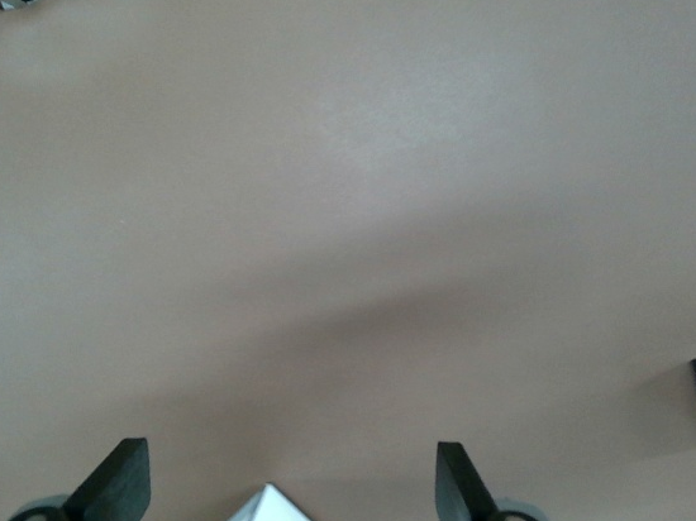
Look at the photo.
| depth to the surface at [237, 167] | 0.49 m |
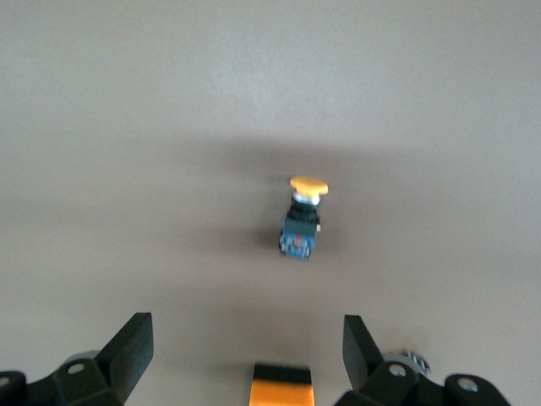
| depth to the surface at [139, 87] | 0.33 m |
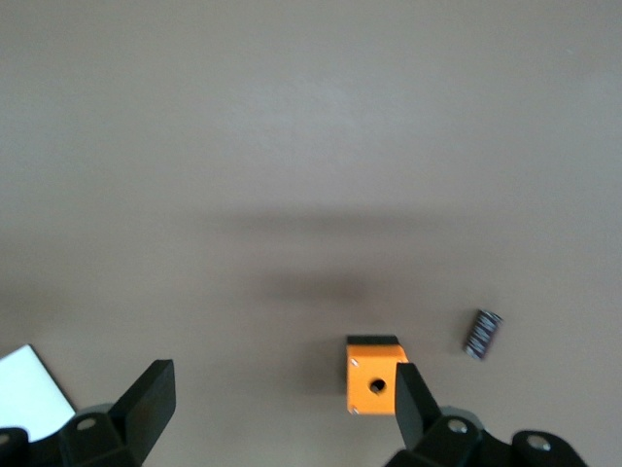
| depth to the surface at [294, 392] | 0.54 m |
